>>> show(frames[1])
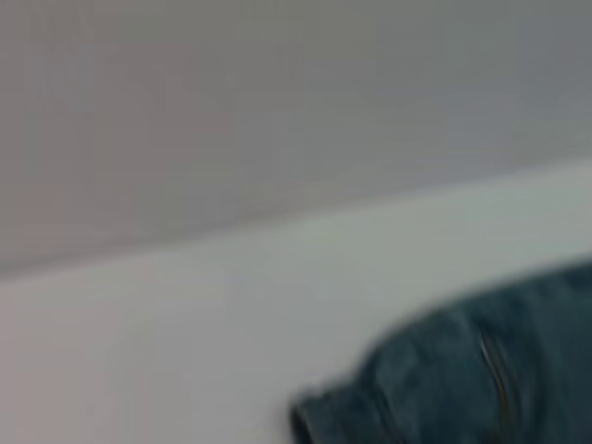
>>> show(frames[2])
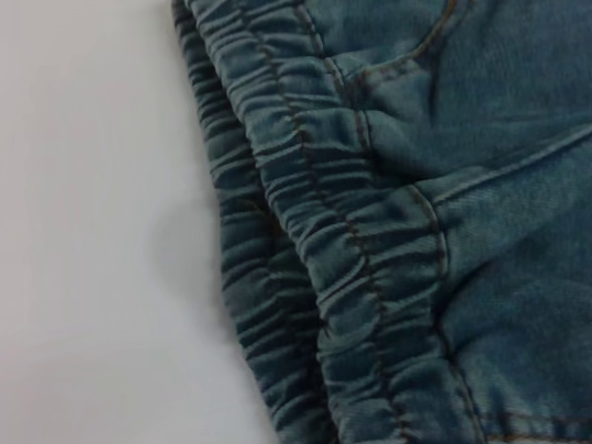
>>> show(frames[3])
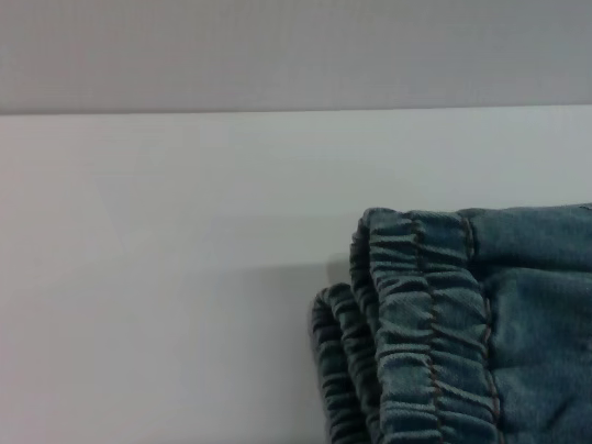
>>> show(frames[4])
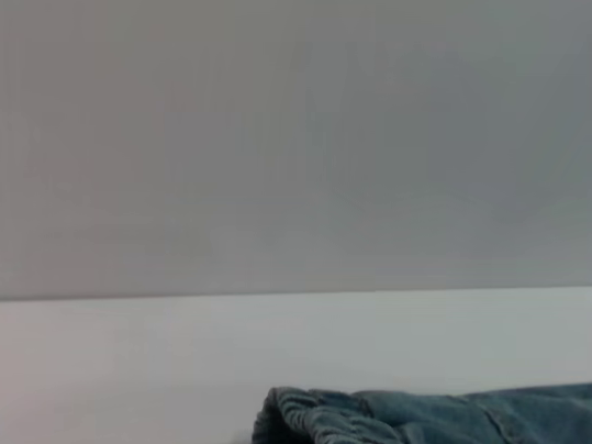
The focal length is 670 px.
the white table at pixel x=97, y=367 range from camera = 35.2 cm
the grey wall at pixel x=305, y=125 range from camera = 35.7 cm
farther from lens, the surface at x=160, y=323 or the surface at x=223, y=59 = The surface at x=160, y=323
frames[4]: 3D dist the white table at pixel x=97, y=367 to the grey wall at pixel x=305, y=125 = 16.8 cm
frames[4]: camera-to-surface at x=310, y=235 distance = 40.4 cm
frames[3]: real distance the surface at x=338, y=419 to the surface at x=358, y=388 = 1.3 cm
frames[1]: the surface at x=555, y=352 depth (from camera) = 40.9 cm
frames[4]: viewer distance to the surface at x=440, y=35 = 34.4 cm
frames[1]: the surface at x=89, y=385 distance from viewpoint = 41.5 cm
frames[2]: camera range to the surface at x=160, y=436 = 22.2 cm
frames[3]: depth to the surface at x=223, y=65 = 33.9 cm
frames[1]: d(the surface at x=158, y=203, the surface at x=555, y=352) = 26.4 cm
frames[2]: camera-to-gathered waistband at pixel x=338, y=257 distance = 22.8 cm
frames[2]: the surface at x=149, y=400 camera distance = 22.6 cm
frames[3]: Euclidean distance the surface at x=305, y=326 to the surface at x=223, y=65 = 14.5 cm
